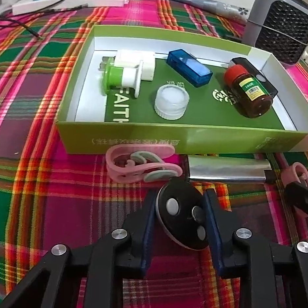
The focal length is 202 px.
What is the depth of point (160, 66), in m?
0.213
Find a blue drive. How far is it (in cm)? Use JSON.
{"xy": [189, 67], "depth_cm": 20.0}
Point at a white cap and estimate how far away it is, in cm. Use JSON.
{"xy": [172, 97], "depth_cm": 16.1}
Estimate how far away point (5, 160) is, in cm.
11.2
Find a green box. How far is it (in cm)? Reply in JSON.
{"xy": [180, 139], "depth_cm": 13.5}
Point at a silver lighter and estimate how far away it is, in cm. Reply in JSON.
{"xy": [227, 169], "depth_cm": 14.5}
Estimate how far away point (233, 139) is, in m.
0.146
